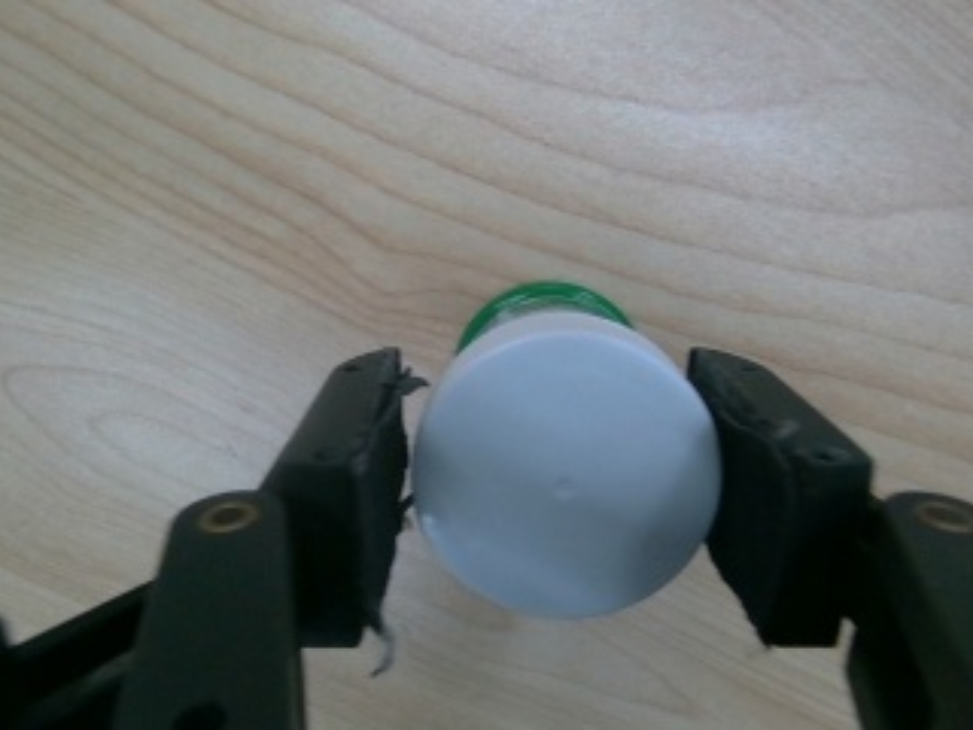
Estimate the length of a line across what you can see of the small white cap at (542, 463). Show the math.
True size: about 3.9 cm
Endpoints: (415, 463), (719, 463)
Size in pixels = 719 - 415 = 304 px
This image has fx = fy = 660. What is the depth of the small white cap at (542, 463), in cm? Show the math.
Distance = focal length * true size / size in pixels = 660 * 3.9 / 304 = 8.5 cm
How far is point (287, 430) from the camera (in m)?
0.143
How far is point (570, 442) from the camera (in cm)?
8.3
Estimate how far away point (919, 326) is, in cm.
13.1
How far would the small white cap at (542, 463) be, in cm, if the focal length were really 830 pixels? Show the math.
Distance = focal length * true size / size in pixels = 830 * 3.9 / 304 = 10.6 cm
